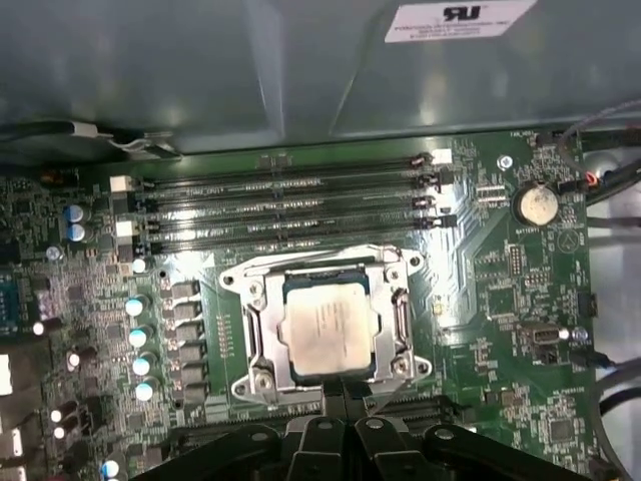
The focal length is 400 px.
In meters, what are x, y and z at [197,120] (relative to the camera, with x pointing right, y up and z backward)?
(-0.048, 0.050, -0.159)

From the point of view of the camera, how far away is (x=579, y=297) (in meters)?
0.210

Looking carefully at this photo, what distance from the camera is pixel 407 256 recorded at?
20.2 centimetres

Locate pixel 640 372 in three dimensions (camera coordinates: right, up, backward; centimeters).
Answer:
(14.6, -5.8, -17.8)

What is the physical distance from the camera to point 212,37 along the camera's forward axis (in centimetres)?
9.0

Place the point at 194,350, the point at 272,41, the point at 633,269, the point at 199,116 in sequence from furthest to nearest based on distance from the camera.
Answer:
the point at 633,269, the point at 194,350, the point at 199,116, the point at 272,41

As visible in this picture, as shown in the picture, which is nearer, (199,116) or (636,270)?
(199,116)

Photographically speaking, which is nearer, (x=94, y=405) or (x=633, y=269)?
(x=94, y=405)

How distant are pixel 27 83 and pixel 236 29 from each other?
0.064 meters

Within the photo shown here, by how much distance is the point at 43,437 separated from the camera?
19.4 cm

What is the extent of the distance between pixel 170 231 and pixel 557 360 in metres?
0.205

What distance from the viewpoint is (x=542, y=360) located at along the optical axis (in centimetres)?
20.7

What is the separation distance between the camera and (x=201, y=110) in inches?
5.70

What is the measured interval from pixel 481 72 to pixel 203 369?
6.87 inches

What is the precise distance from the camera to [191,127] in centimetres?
16.8

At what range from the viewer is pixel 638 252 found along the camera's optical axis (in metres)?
0.228

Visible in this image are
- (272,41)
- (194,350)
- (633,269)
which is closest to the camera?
(272,41)

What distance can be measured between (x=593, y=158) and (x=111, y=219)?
26.3 cm

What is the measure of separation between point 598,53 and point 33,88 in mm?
163

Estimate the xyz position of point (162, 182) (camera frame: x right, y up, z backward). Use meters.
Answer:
(-0.075, 0.030, -0.191)

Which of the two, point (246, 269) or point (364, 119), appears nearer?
point (364, 119)

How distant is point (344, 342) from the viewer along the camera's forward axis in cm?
19.5

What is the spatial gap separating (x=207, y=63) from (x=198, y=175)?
9.6 cm
